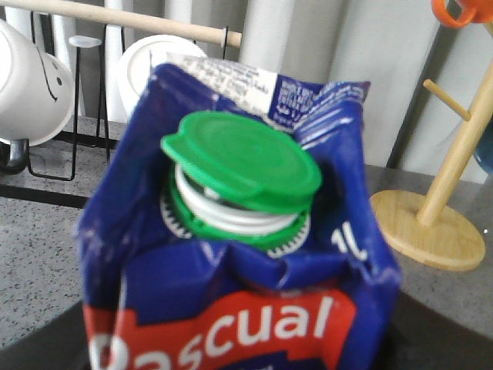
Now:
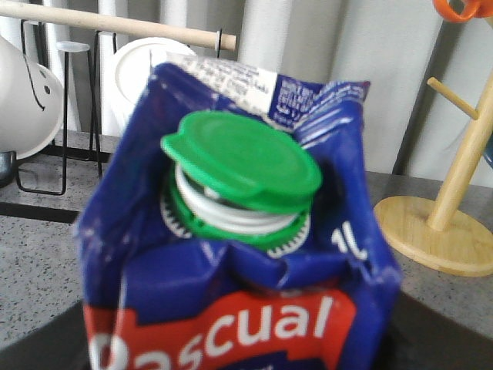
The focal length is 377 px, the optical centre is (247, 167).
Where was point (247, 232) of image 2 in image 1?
moved
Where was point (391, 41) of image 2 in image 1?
[391, 39]
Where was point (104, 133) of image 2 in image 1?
[111, 120]
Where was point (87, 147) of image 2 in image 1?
[93, 133]
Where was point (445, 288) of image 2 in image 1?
[429, 281]
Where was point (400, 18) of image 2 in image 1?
[401, 17]
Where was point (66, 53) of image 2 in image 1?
[78, 48]
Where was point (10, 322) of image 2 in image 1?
[27, 300]
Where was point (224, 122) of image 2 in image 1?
moved
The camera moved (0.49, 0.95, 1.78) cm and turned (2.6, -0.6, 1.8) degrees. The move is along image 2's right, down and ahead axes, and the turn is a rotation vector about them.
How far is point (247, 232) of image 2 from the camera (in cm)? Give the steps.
Same point in image 1: it moved, so can't triangulate
Depth by eye ≈ 6.8 cm
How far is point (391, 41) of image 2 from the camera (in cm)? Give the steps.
Same point in image 1: (391, 39)
Lens distortion: small
Without the rotation = (391, 39) rotated by (-2.6, 0.6, -1.8) degrees = (390, 53)
Shift in y = 53 − 41 = 12 px
Pixels from centre = 53 − 167 = -114 px
Depth = (focal length × move down − pixels from centre × move ahead) / shift = (377 × 0.95 − (-114) × 1.78) / 12 = (358.15 − (-202.92)) / 12 = 561.07 / 12 = 46.8 cm
